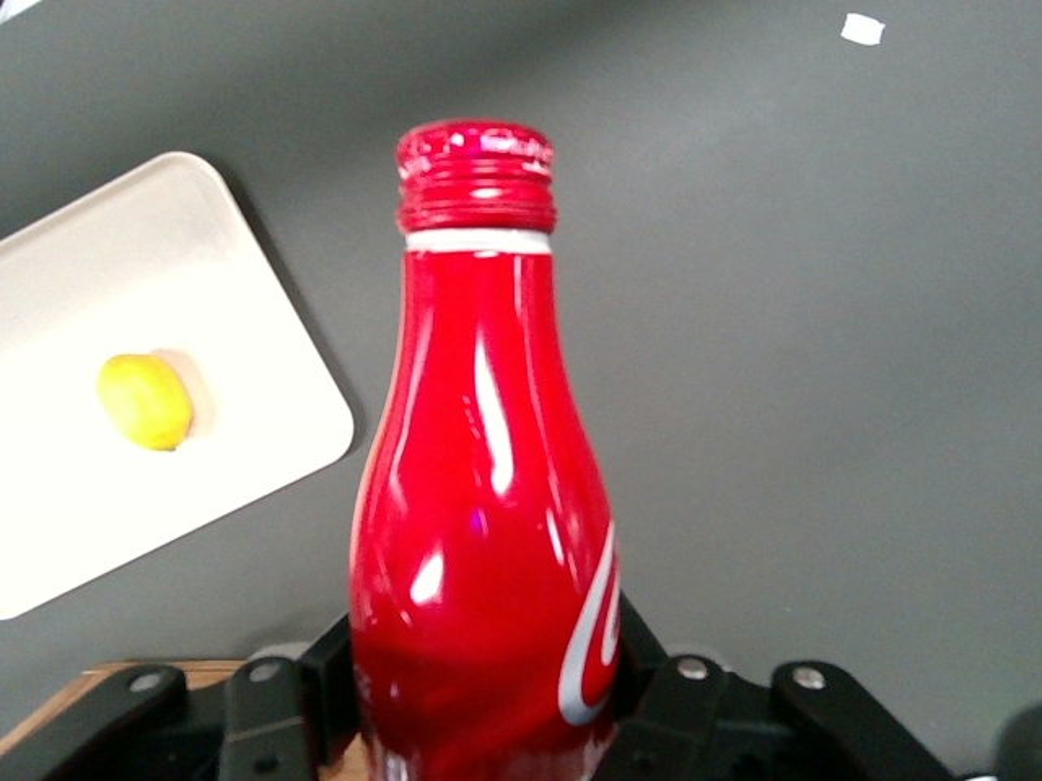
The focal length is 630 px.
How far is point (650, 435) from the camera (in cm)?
51.9
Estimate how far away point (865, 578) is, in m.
0.543
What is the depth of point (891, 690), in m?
0.562
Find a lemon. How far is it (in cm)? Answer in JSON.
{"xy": [142, 394], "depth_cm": 45.7}
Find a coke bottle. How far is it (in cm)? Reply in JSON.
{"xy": [485, 570], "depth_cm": 10.1}
